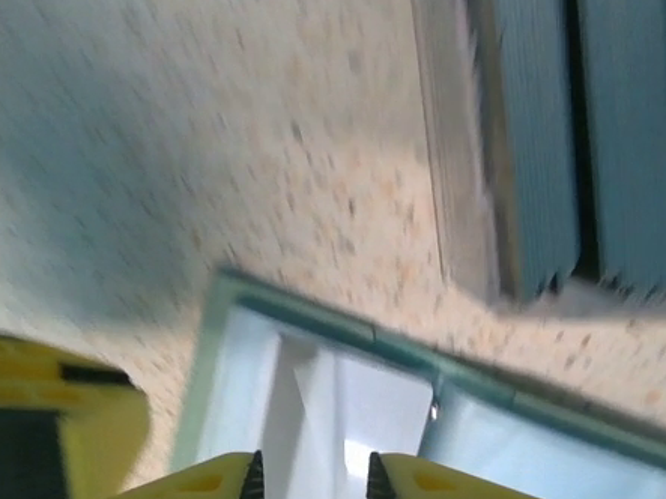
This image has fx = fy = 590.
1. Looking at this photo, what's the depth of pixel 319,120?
roughly 0.179 m
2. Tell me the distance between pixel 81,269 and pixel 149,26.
roughly 0.093 m
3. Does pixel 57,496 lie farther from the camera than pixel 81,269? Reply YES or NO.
NO
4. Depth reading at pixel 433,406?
roughly 0.172 m
